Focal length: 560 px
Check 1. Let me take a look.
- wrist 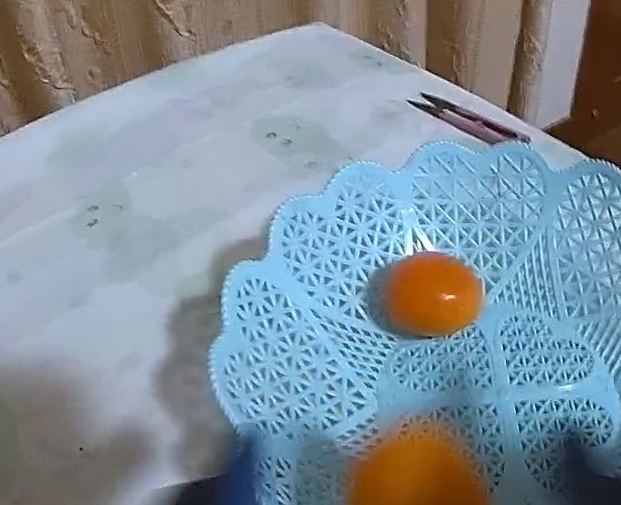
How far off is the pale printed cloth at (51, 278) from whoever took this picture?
Somewhere near 30.7 cm.

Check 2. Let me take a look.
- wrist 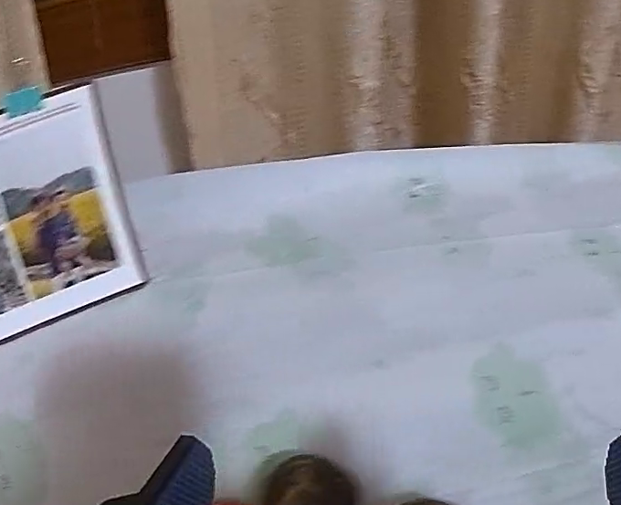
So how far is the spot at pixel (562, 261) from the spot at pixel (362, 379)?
My estimate is 17.3 cm.

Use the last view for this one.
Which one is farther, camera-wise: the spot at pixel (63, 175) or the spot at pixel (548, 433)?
Looks like the spot at pixel (63, 175).

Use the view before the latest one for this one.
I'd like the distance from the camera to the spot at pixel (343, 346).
Maybe 23.4 cm.

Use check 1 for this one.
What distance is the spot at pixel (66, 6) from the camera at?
61.1 cm from the camera.

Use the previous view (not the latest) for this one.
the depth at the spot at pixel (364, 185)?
Approximately 25.4 cm.

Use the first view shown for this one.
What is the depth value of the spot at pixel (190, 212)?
Depth: 33.4 cm.

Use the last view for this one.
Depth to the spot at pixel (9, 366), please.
Close to 32.8 cm.

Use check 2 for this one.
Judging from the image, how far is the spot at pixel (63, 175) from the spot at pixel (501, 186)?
That's roughly 33.8 cm.

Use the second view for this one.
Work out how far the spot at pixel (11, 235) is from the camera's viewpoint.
Roughly 33.6 cm.

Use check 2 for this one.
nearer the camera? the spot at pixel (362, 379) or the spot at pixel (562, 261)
Should be the spot at pixel (362, 379).

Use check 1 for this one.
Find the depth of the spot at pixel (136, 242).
The camera is 32.0 cm from the spot at pixel (136, 242).

